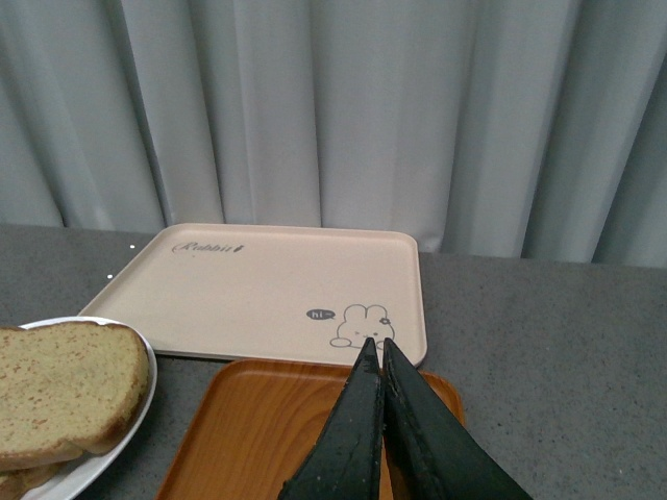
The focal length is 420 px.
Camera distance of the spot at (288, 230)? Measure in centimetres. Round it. 62 cm
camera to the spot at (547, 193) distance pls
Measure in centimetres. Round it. 56 cm
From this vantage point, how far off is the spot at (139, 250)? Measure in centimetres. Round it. 60 cm
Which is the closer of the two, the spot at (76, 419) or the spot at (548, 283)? the spot at (76, 419)
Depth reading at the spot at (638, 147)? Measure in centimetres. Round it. 50 cm
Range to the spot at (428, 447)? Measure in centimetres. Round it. 7 cm
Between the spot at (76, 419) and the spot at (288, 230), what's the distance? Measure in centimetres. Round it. 38 cm
